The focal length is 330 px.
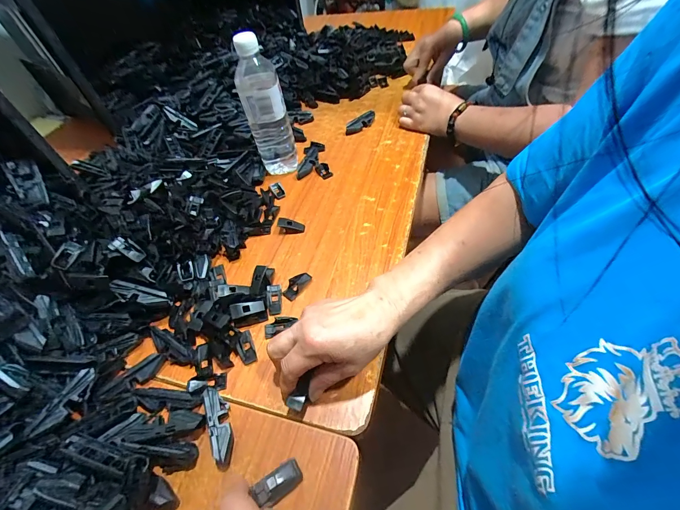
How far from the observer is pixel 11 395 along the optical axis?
0.34 metres

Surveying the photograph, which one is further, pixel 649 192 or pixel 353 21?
pixel 353 21

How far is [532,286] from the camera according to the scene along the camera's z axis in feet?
0.76

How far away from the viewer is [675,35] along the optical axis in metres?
0.18

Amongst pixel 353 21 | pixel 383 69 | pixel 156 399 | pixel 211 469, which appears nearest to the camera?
pixel 211 469

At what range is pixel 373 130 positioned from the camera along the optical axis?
2.163 feet

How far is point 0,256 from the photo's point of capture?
1.300 feet

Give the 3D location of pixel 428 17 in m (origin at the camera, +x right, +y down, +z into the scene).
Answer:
(0.302, -0.810, 1.123)

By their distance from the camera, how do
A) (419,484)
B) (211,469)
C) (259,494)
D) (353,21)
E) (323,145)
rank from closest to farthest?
(259,494) → (211,469) → (419,484) → (323,145) → (353,21)

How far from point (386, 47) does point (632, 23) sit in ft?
2.16

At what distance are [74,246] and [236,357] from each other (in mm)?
250

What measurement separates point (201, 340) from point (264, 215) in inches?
8.26

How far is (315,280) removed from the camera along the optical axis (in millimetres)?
437

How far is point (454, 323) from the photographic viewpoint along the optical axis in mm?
499

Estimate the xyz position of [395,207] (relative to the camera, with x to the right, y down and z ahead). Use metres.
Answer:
(0.086, -0.074, 0.508)

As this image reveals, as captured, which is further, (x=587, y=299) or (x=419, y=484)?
(x=419, y=484)

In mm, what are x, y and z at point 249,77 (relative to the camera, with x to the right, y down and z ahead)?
(-138, -271, 500)

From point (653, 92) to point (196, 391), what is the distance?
1.470 feet

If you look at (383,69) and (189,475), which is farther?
(383,69)

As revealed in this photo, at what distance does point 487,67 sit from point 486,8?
0.51m

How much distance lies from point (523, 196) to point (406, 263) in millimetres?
132

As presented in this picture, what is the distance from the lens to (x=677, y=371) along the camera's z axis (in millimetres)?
144

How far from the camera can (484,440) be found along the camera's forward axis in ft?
0.97
